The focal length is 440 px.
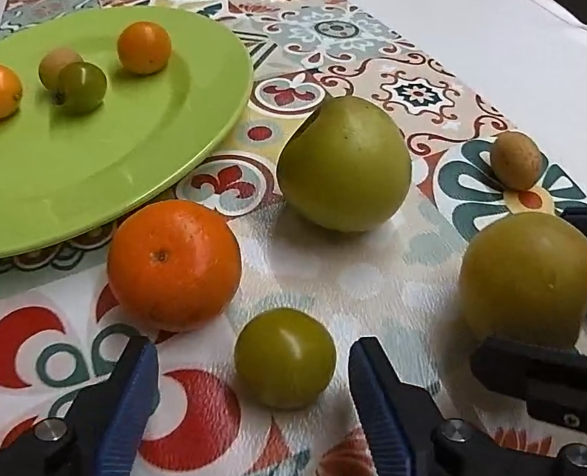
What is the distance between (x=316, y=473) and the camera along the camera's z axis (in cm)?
11.6

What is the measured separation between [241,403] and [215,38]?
199 millimetres

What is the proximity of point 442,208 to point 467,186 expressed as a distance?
0.072 ft

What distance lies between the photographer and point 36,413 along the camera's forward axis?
119 mm

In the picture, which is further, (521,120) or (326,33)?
(326,33)

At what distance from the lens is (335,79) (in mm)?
245

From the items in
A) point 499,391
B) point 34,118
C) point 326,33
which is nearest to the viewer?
point 499,391

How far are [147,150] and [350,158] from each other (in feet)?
0.301

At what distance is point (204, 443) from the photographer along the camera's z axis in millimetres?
120

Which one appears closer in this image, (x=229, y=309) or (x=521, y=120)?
(x=229, y=309)

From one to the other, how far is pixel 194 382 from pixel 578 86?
338mm

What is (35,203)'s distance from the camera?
161 millimetres

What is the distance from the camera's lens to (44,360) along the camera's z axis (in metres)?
0.131

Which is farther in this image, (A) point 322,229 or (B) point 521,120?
(B) point 521,120

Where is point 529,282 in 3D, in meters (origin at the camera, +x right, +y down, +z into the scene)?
(0.068, 0.013, 0.114)

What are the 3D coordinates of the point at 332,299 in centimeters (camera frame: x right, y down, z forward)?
(1.4, 2.2, 15.4)

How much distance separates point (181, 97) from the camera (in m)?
0.210

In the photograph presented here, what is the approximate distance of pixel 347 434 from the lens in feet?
0.409

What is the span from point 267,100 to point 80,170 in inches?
4.09

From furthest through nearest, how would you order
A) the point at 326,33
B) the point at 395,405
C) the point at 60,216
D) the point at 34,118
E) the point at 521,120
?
the point at 326,33, the point at 521,120, the point at 34,118, the point at 60,216, the point at 395,405

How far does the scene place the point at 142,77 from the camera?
23.0cm

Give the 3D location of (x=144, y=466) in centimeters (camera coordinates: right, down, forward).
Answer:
(-4.3, 6.9, 11.4)

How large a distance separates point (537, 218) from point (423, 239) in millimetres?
55
